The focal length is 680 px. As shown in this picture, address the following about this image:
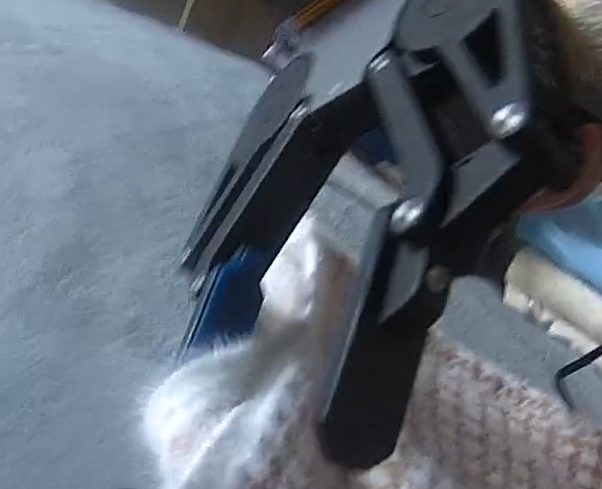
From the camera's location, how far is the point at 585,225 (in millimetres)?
586

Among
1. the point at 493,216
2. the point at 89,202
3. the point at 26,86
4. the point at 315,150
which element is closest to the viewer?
the point at 493,216

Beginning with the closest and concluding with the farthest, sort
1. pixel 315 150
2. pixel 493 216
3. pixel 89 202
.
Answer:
pixel 493 216
pixel 315 150
pixel 89 202

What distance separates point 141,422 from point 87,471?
42 millimetres

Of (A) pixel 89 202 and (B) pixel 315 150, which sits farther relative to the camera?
(A) pixel 89 202

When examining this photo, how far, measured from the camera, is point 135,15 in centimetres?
103.8

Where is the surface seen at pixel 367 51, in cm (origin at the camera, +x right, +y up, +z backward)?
(2.0, 5.8, -19.6)

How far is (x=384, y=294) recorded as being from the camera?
159 mm

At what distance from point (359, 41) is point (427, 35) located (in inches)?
1.34

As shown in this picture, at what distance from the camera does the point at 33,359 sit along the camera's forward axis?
0.295 metres

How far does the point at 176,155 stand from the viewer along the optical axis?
1.876 feet

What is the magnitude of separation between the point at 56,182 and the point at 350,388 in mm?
354

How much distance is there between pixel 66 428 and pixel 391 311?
177 mm

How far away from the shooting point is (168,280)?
15.73 inches

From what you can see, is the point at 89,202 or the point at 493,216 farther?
the point at 89,202

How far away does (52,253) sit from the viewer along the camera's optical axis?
14.76 inches

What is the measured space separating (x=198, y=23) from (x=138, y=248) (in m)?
1.423

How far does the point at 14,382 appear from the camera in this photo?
0.277m

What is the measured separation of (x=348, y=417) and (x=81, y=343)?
201 millimetres

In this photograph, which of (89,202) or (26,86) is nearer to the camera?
(89,202)

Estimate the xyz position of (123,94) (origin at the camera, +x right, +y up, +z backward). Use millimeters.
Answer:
(-177, 156, -661)

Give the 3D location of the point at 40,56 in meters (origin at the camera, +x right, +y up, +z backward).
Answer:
(-0.277, 0.214, -0.681)

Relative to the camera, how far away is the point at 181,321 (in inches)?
14.48
